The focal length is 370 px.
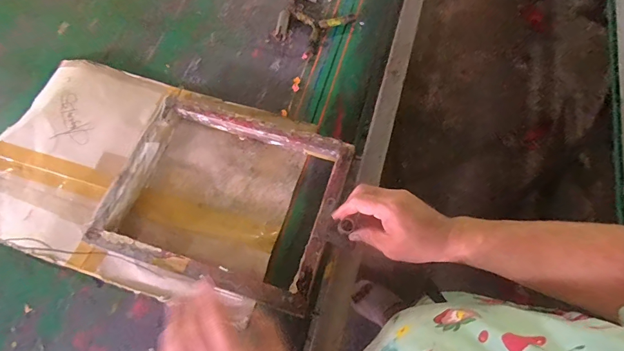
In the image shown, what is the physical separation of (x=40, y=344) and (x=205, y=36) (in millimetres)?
596

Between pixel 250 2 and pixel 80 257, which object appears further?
pixel 250 2

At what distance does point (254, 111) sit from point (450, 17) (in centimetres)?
190.9

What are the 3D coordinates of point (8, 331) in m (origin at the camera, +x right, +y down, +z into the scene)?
(-0.427, 0.220, 0.513)

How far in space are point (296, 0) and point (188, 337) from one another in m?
0.660

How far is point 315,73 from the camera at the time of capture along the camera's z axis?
691mm

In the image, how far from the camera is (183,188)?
1.956 ft

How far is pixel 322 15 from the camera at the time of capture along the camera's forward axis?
2.454 feet

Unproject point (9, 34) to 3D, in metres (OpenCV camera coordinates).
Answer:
(-0.661, -0.308, 0.798)

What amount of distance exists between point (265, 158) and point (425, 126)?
1326 mm

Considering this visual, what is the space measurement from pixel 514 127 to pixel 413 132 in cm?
45.5

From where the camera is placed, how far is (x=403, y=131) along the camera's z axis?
1.805 m

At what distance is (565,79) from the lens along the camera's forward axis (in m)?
1.816

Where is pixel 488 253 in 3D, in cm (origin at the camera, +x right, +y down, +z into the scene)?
(20.2, 8.9, 41.8)

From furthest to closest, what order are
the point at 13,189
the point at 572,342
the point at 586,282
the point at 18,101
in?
the point at 18,101
the point at 13,189
the point at 586,282
the point at 572,342

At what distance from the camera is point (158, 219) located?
1.864 feet

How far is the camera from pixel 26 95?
71.9 cm

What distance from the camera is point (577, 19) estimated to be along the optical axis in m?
1.897

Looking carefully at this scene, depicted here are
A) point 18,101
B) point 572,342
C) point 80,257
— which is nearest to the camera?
point 572,342

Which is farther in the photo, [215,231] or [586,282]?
[215,231]

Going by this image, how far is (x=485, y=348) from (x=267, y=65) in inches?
22.86

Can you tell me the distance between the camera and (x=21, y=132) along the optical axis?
639mm
